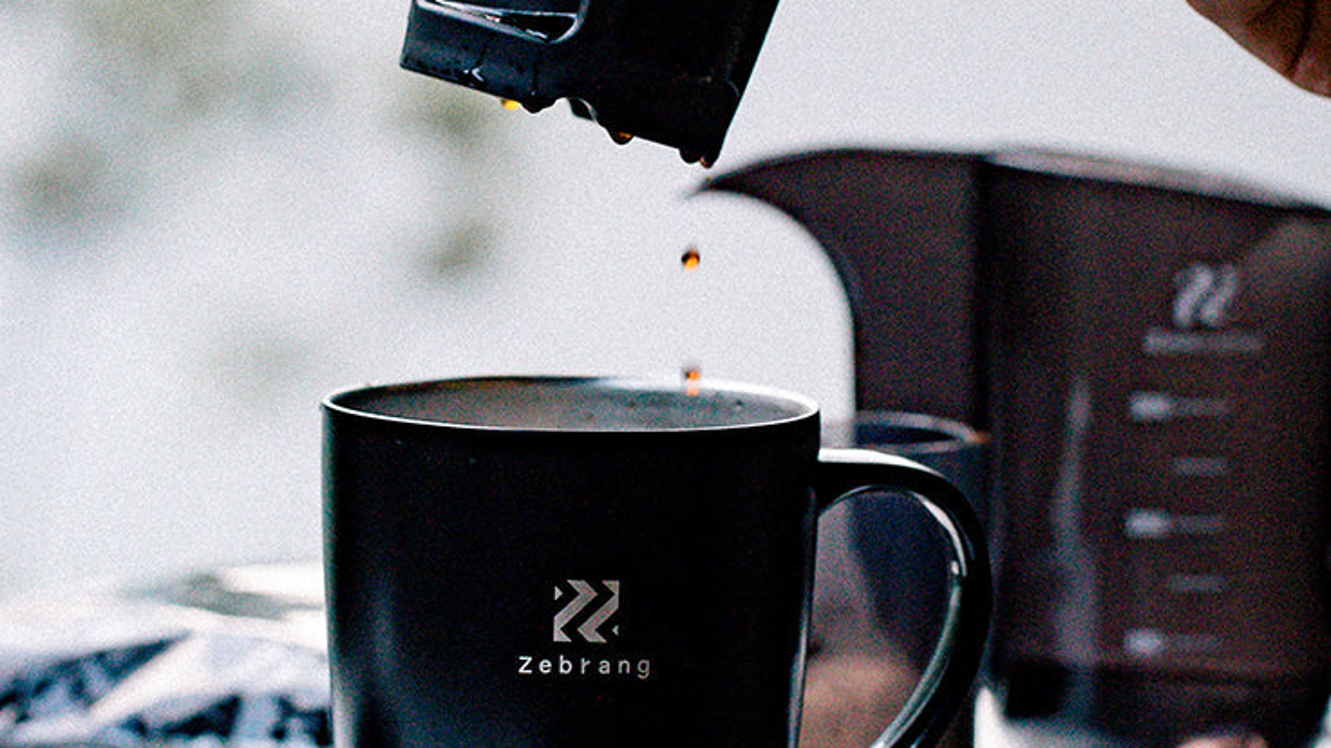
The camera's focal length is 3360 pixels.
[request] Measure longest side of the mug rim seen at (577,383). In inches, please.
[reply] 3.4
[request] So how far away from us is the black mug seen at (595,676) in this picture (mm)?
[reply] 536
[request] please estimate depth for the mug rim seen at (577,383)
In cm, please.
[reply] 61.3
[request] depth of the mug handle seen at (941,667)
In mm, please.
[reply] 582
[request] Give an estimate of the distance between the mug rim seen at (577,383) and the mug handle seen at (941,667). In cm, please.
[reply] 8.5
